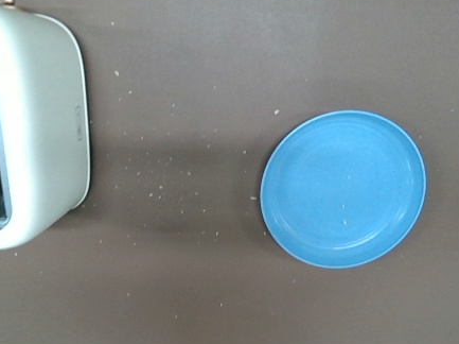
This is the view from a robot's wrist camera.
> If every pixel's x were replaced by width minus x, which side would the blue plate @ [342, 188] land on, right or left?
left
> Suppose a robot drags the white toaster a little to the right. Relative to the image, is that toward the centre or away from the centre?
toward the centre
